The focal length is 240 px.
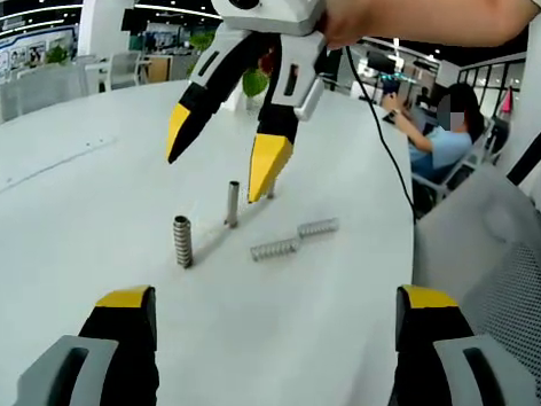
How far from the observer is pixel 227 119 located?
63.4 centimetres

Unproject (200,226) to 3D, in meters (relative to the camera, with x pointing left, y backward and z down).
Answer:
(0.083, -0.279, 0.028)

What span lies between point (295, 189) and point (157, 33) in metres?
6.65

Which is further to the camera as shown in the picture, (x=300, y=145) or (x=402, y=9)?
(x=300, y=145)

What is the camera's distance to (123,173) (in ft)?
1.10

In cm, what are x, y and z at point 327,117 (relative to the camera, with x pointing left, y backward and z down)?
(-21.8, -87.1, -32.5)

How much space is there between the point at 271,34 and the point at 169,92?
876mm

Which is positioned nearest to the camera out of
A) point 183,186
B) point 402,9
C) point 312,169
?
point 402,9

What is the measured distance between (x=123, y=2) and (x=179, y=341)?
6674 mm

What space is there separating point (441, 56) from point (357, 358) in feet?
22.47

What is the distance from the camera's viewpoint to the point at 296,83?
0.15 m

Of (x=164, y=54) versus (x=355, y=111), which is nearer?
(x=355, y=111)

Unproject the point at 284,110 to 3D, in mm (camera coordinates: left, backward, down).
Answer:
(-10, -152, -61)

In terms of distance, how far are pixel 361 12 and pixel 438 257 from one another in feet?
0.99

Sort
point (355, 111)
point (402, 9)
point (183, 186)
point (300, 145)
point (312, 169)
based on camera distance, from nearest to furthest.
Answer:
point (402, 9) → point (183, 186) → point (312, 169) → point (300, 145) → point (355, 111)

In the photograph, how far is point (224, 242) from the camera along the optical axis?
0.870ft

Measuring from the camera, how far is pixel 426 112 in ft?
8.42

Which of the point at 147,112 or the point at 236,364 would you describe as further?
the point at 147,112

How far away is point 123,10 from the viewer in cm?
354.8

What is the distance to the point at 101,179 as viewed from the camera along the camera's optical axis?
1.025 ft

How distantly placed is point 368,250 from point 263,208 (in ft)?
0.50

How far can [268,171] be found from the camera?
15.7 cm

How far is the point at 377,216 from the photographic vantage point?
0.36m
